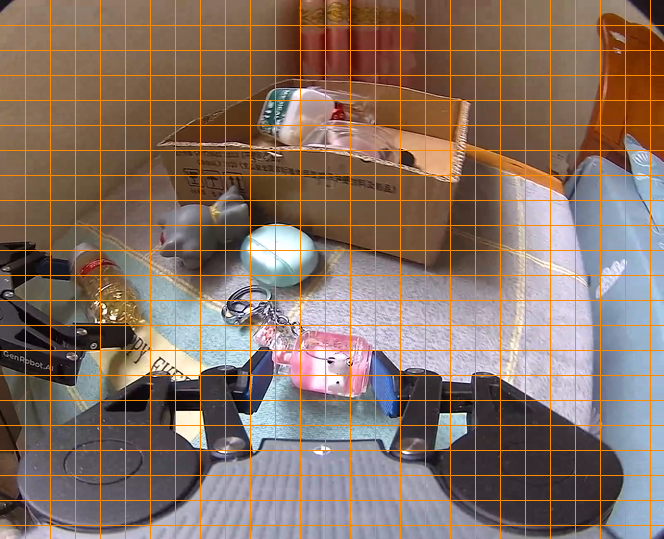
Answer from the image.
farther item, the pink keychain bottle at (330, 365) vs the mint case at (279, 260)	The mint case
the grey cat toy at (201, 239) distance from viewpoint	21.4cm
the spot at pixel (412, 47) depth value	75.0cm
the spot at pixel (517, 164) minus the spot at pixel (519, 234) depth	9.4cm
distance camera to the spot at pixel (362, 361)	13.0cm
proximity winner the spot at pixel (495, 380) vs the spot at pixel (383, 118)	The spot at pixel (495, 380)
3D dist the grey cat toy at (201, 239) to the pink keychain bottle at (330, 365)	14.1cm
